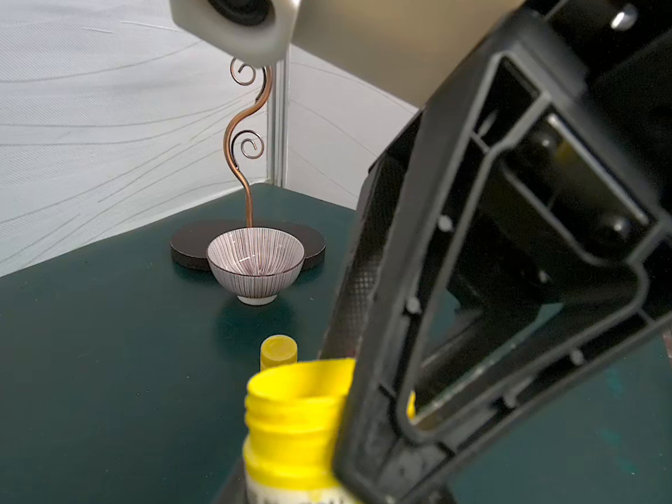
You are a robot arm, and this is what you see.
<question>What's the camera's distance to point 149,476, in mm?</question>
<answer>About 273 millimetres.</answer>
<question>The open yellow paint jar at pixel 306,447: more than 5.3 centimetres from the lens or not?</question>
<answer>Yes.</answer>
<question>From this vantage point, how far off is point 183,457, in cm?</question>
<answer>About 28.7 centimetres.</answer>
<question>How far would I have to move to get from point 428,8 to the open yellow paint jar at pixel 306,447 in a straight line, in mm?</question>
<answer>About 90 millimetres.</answer>
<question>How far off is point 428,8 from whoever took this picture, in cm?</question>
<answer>About 8.8 centimetres.</answer>
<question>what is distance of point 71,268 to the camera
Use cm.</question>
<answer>About 48.4 centimetres.</answer>
